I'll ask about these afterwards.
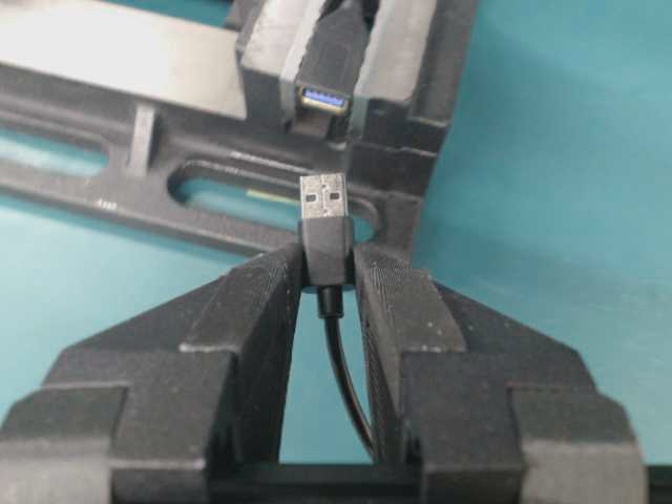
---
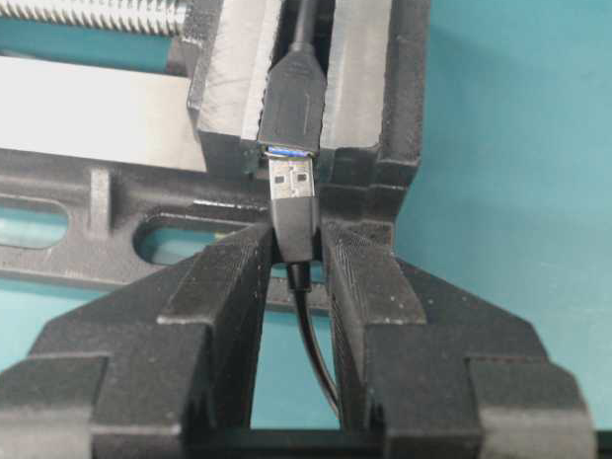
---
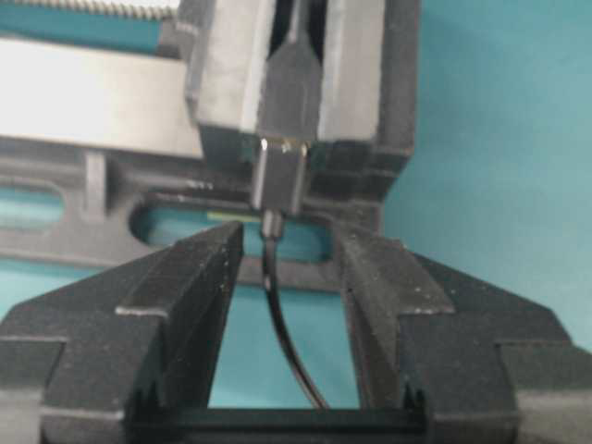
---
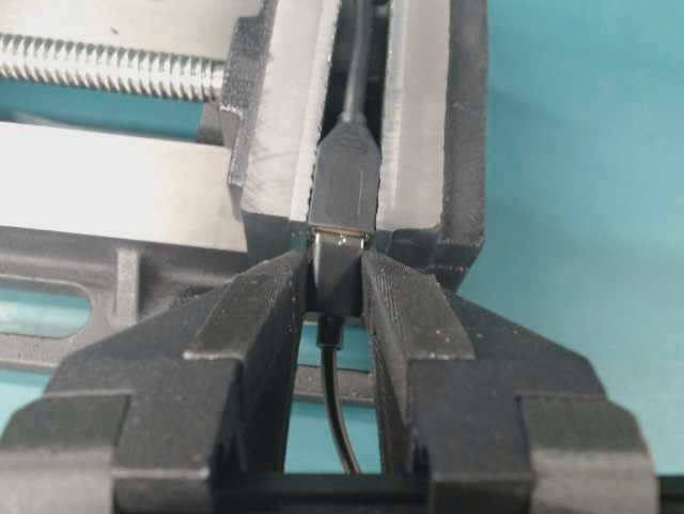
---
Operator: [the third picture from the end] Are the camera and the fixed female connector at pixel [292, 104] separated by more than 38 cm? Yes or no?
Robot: No.
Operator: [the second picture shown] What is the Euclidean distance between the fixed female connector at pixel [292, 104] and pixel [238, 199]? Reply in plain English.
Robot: Around 5.5 cm.
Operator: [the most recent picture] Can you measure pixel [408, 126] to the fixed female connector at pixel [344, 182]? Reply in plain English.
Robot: They're about 3.0 cm apart.
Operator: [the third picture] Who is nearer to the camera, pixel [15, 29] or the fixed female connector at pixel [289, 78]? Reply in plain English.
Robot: The fixed female connector at pixel [289, 78] is closer to the camera.
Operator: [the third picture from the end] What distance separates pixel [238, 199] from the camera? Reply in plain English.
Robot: About 25.0 cm.
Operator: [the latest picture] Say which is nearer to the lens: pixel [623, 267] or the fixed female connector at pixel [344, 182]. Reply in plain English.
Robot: The nearer one is the fixed female connector at pixel [344, 182].
